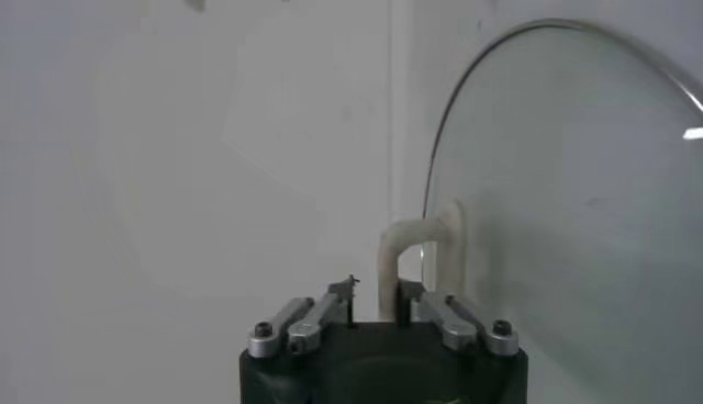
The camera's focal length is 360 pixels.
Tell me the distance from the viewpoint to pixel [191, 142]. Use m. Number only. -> 0.467
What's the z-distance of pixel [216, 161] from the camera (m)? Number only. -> 0.475
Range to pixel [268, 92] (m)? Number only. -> 0.477
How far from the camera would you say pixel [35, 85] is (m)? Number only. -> 0.436
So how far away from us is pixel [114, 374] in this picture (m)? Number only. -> 0.480
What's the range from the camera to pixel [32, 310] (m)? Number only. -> 0.457
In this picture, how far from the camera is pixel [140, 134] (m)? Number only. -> 0.458
